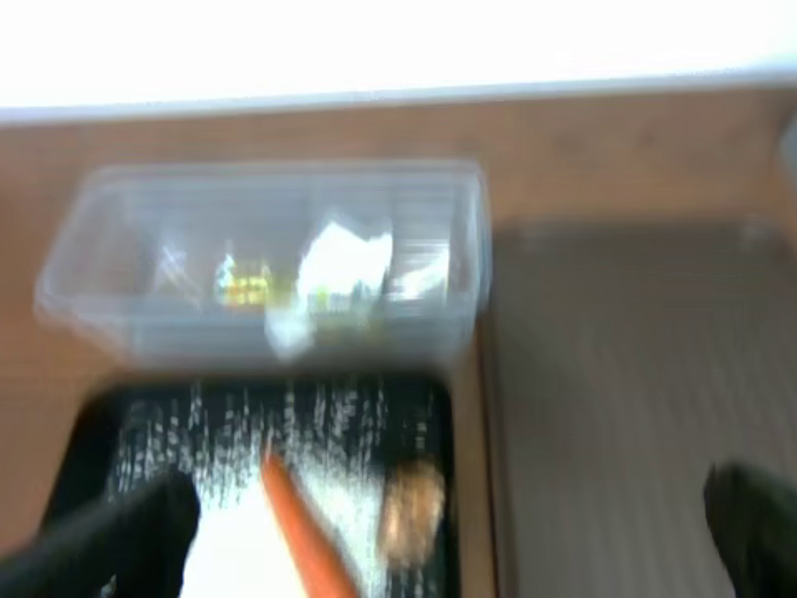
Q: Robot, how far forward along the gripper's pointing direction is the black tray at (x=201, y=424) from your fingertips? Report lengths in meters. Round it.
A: About 0.26 meters along the axis.
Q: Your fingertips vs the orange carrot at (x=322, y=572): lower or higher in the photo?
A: In the photo, the fingertips appear higher than the orange carrot at (x=322, y=572).
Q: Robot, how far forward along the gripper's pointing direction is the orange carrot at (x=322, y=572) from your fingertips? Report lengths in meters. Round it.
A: About 0.16 meters along the axis.
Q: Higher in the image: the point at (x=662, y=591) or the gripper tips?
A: In the image, the gripper tips appear higher than the point at (x=662, y=591).
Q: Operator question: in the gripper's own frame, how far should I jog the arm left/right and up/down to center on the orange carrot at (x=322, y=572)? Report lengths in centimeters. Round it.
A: It's 8 centimeters left and 23 centimeters down in the gripper's frame.
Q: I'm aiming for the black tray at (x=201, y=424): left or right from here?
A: The answer is left.
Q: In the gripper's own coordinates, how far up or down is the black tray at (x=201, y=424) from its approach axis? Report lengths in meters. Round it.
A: The TCP, moving up or down in the gripper's own frame to center on the black tray at (x=201, y=424), needs to go 0.20 meters down.
